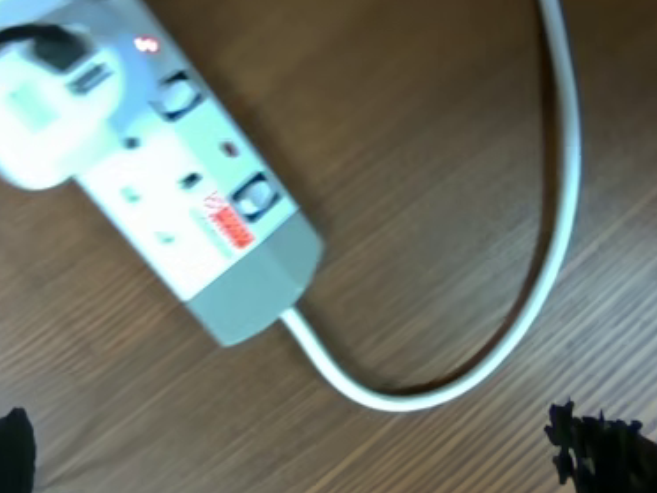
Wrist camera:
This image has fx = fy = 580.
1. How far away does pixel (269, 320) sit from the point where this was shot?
~10.2 in
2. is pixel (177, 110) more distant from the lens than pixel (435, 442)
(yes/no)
No
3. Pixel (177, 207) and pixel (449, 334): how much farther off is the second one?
~2.7 in
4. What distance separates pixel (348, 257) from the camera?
~11.4 in
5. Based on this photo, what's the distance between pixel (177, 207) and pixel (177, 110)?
~1.6 in
